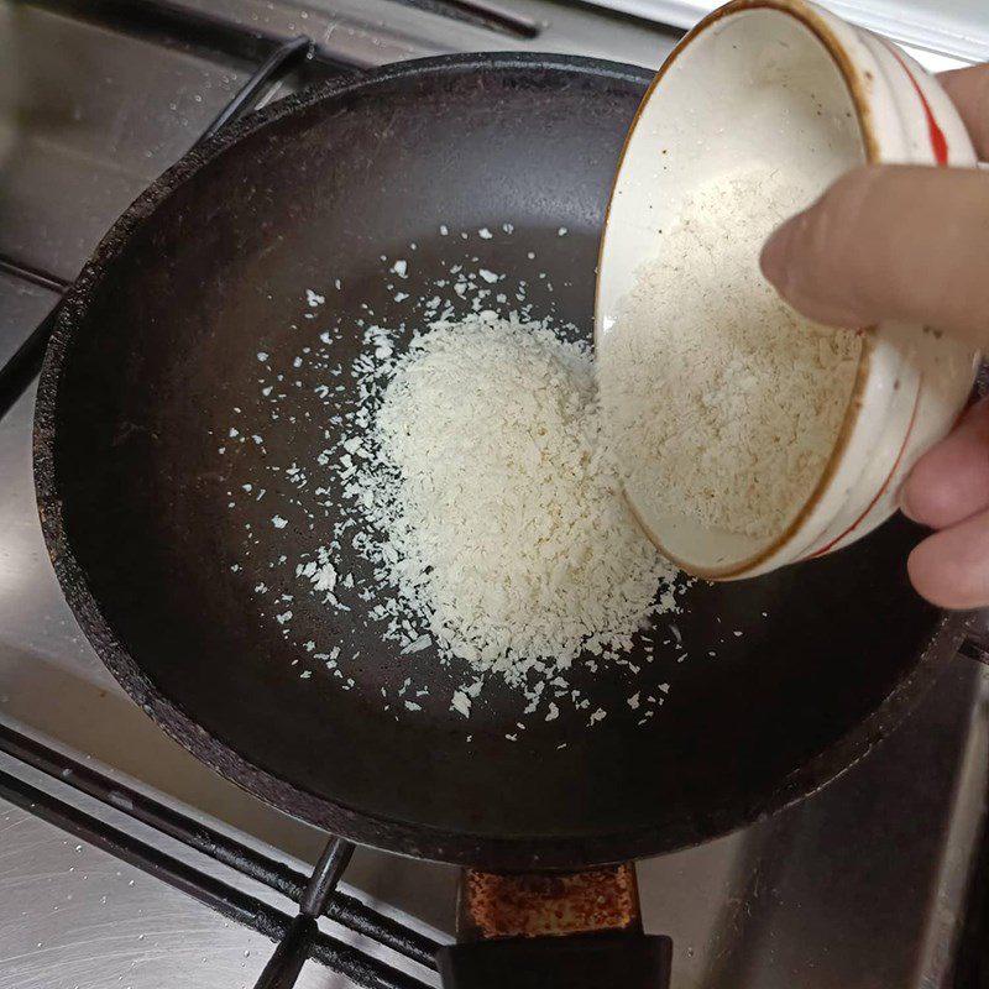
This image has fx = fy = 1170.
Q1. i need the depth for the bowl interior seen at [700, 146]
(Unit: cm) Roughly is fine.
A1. 23 centimetres

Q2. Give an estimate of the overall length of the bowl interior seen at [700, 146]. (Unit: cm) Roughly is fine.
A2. 11 centimetres

